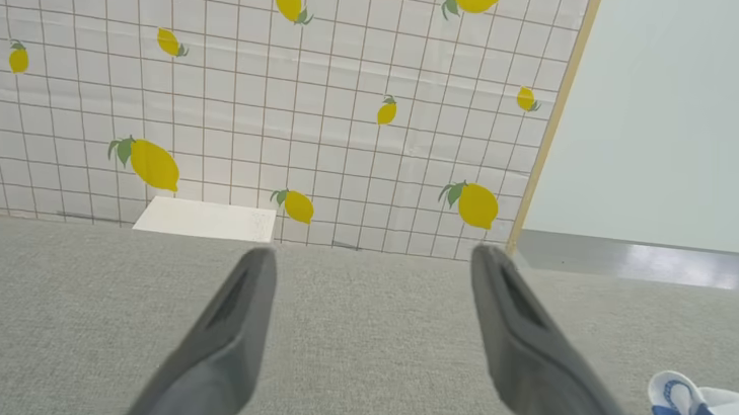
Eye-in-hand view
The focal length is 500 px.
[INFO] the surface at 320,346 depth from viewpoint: 28.6 cm
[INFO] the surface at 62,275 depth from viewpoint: 31.0 cm
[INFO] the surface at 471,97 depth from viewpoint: 84.3 cm
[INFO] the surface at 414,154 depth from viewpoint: 87.8 cm
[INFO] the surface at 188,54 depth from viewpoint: 76.9 cm
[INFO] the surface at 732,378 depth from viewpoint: 33.1 cm
